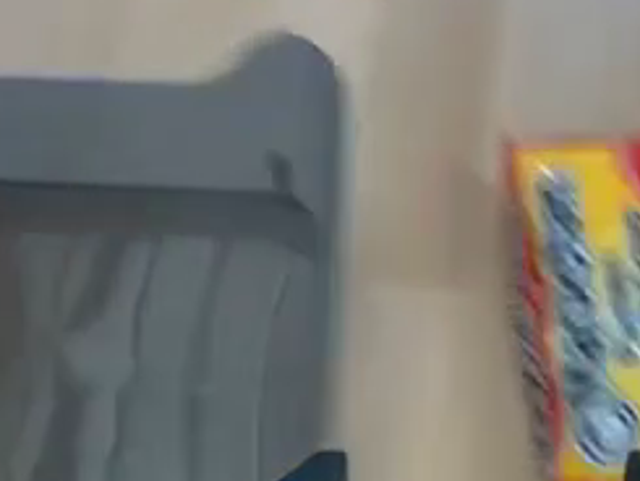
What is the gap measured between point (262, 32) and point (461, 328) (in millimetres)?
140

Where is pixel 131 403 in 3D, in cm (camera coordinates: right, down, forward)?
(-6.1, 5.4, 28.2)

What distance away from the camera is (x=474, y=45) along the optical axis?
332 millimetres

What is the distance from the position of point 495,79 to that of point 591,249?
0.09 metres

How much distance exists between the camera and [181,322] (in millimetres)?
293

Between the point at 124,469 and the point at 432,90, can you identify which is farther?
the point at 432,90

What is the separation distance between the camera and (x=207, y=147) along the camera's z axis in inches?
12.61

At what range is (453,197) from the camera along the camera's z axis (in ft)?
1.01

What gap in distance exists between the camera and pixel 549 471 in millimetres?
257

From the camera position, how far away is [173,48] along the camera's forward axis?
1.109 feet

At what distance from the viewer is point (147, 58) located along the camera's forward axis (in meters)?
0.34

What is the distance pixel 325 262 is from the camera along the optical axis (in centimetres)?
30.0

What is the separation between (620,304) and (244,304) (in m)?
0.13

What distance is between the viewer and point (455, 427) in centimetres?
27.4

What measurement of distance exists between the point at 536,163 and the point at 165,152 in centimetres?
13.4

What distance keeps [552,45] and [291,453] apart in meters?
0.18

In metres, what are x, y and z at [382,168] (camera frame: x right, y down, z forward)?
(0.024, -0.026, 0.314)

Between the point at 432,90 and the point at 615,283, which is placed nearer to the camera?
the point at 615,283

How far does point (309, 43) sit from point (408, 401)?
0.474 feet

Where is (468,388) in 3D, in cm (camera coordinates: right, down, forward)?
(5.1, 5.0, 27.9)

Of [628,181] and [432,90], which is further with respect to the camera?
[432,90]
